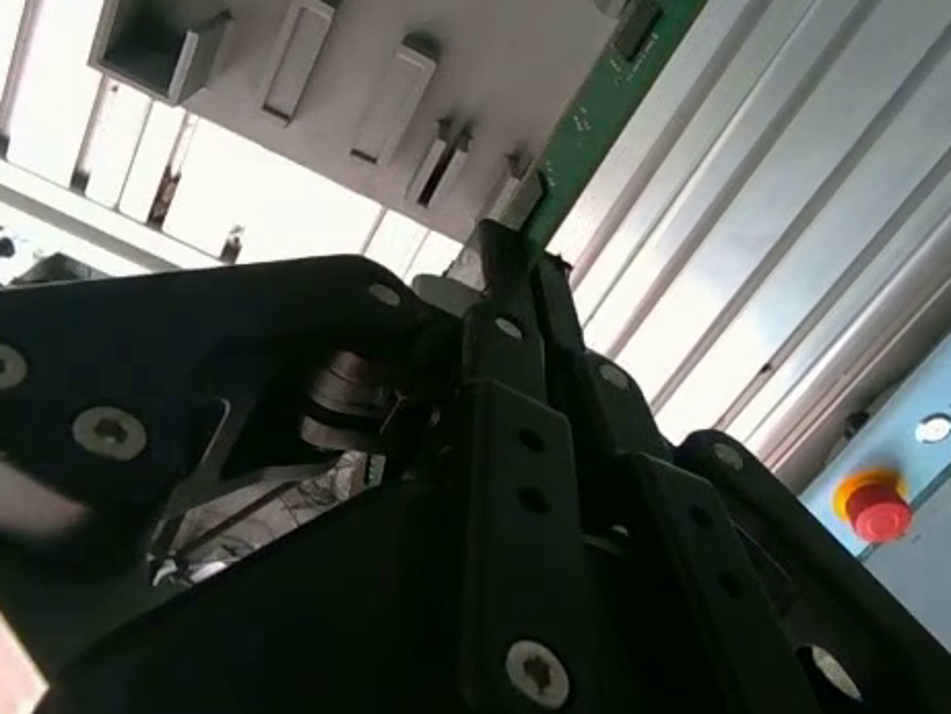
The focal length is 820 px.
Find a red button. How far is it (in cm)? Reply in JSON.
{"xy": [877, 510], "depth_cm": 40.3}
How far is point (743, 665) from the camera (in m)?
0.074
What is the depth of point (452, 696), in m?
0.064
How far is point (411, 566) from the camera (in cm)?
7.9
